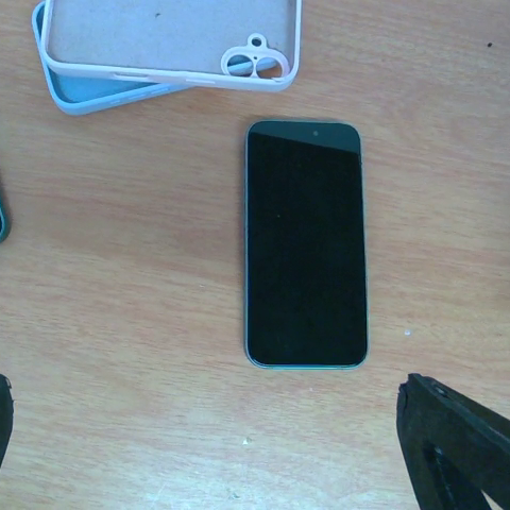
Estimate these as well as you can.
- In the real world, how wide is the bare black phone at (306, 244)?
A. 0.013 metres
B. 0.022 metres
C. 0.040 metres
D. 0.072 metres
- D.
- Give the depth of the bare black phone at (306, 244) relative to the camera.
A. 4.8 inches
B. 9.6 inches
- B.
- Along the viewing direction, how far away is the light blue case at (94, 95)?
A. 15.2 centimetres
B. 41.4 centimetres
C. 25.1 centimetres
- C.
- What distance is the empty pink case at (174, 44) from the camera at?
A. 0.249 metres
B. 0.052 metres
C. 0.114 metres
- A.
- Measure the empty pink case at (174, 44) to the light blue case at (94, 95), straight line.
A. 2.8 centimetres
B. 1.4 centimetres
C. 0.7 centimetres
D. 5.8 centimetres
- D.
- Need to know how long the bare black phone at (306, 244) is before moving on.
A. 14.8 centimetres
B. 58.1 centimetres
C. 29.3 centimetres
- A.
